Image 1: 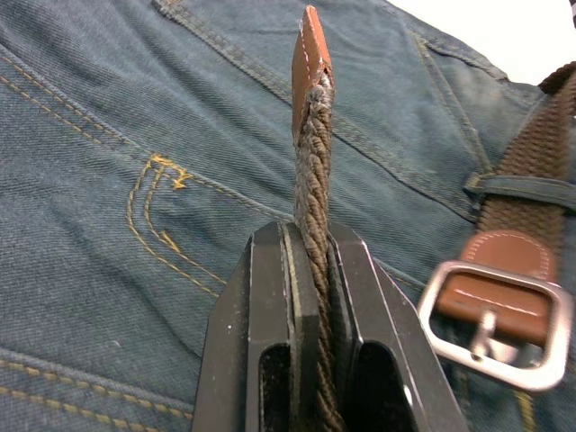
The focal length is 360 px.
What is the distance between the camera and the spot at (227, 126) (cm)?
16.6 cm
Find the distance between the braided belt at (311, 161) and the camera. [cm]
7.5 cm
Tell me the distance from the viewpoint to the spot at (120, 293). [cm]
11.7 cm
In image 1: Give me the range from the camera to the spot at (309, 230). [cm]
7.1 cm
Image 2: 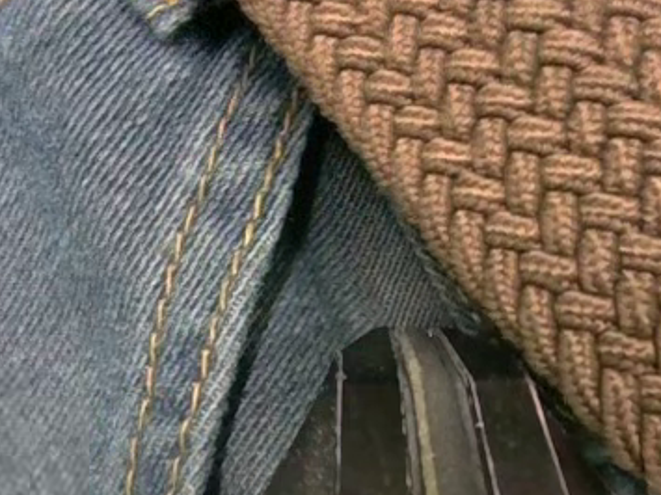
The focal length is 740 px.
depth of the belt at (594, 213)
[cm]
6.9 cm
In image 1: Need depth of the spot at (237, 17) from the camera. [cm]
21.6 cm
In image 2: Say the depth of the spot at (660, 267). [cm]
6.7 cm
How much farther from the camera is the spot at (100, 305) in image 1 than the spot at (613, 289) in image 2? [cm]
4.7 cm
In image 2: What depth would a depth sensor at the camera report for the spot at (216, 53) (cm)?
9.4 cm
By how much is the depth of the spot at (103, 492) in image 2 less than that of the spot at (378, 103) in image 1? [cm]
12.2 cm
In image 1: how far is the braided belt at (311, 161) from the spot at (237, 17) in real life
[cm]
18.2 cm
